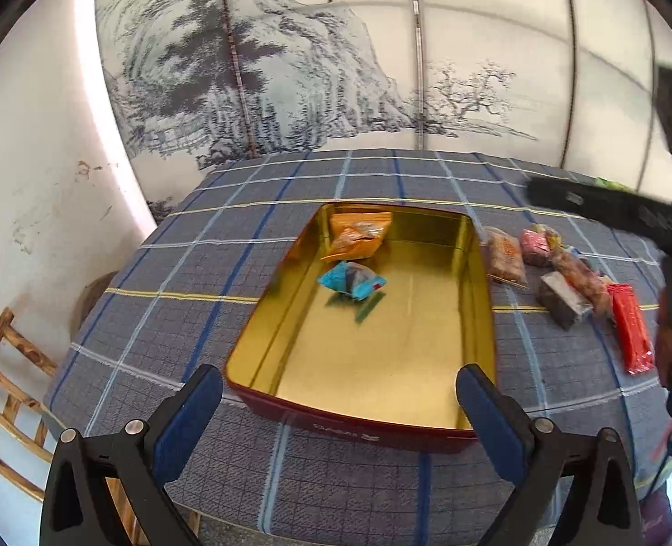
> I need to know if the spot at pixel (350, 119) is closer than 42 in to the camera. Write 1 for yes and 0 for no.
1
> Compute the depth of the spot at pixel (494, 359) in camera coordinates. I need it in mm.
152 mm
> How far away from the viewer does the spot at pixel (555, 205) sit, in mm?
121 mm
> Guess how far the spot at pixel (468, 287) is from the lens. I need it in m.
0.260 m
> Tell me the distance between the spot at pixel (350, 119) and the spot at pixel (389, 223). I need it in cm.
55.0 cm
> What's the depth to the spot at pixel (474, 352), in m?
0.203 m
